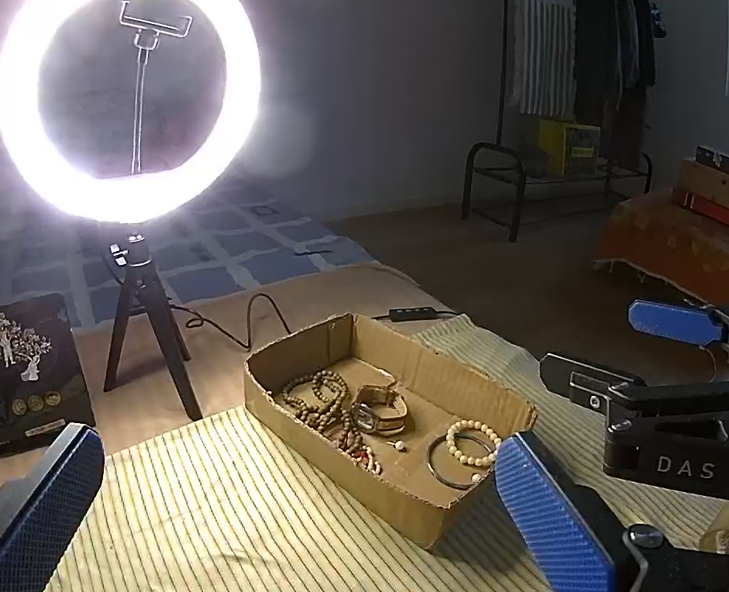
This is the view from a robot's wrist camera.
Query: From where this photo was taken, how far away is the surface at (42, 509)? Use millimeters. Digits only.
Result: 69
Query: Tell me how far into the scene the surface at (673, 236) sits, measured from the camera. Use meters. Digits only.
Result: 1.439
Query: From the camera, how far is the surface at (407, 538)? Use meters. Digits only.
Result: 0.366
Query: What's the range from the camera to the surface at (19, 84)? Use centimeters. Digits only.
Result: 27.7
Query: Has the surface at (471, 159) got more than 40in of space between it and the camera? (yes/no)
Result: Yes.
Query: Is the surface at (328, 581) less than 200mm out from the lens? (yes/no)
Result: No.
